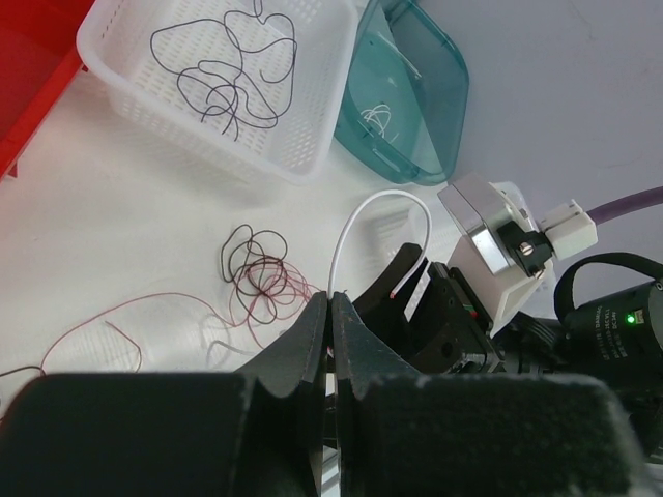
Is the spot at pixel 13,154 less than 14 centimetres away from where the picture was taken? no
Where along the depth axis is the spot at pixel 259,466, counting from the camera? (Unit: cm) about 3.7 centimetres
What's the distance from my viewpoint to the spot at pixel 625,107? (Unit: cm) about 62.5 centimetres
